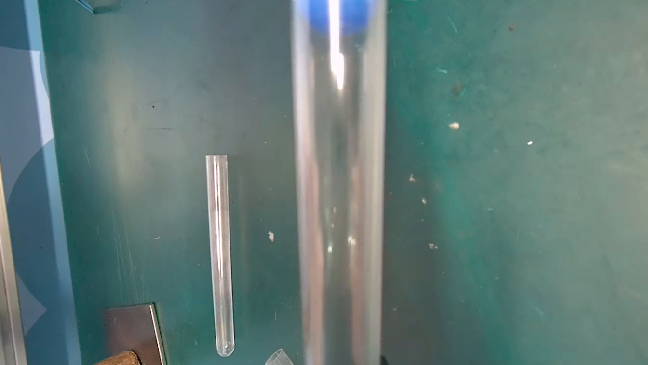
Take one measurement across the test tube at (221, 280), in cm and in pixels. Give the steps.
Real size ≈ 15.0 cm
Edges: (216, 155), (225, 356)
Size in pixels = √((225 - 216)² + (356 - 155)²) = 201 px
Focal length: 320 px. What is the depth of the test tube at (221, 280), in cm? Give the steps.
Distance from the camera = focal length × real size / size in pixels = 320 × 15.0 / 201 = 23.9 cm
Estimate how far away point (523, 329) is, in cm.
14.0
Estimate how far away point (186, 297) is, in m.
0.293
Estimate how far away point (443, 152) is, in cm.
15.2
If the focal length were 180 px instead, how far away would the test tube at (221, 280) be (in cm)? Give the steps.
Distance from the camera = focal length × real size / size in pixels = 180 × 15.0 / 201 = 13.4 cm
